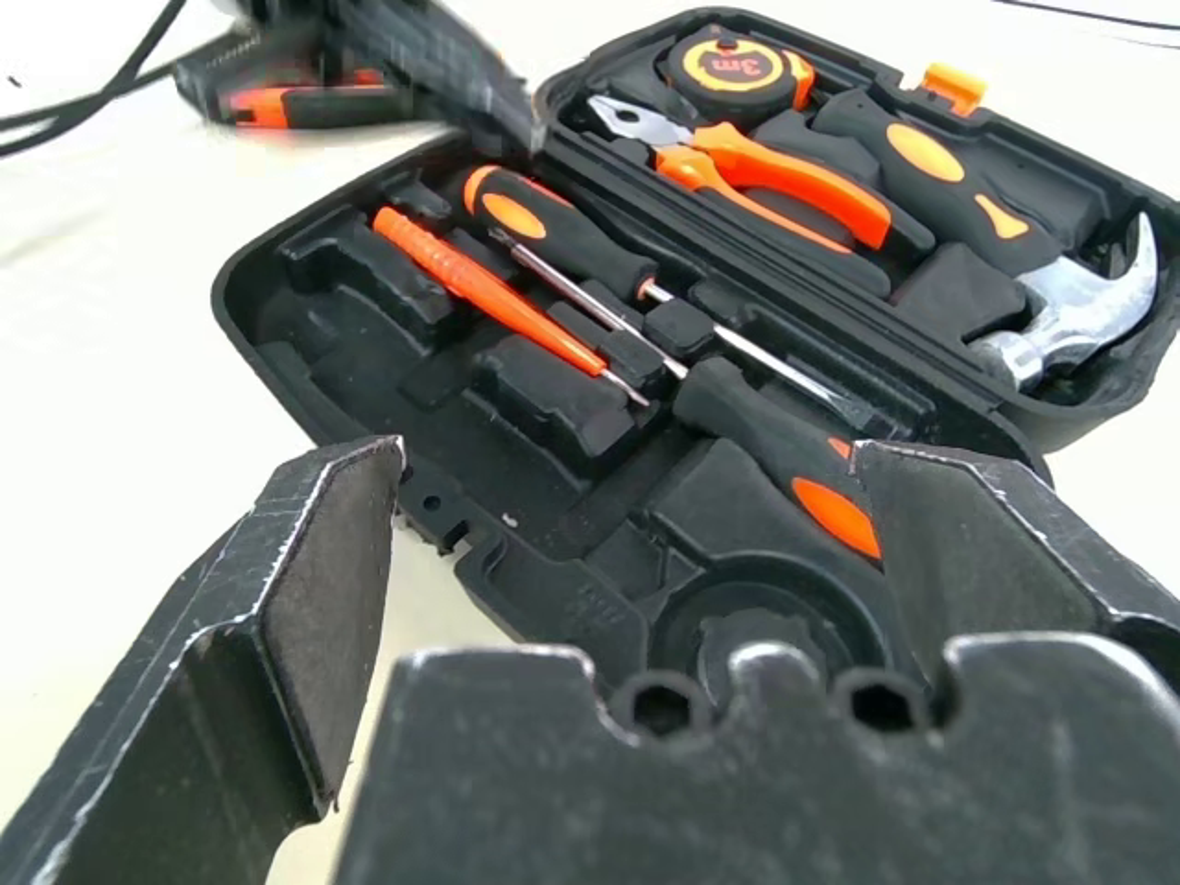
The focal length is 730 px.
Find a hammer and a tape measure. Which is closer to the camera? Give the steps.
Hammer: at (1083, 308), depth ≈ 24.5 cm
Tape measure: at (740, 78), depth ≈ 31.6 cm
Compare the depths: 24.5 < 31.6
Closer: hammer
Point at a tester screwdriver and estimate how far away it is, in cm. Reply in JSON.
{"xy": [469, 281], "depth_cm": 24.8}
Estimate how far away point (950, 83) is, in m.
0.314
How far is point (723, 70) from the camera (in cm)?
31.9
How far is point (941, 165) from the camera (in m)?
0.282
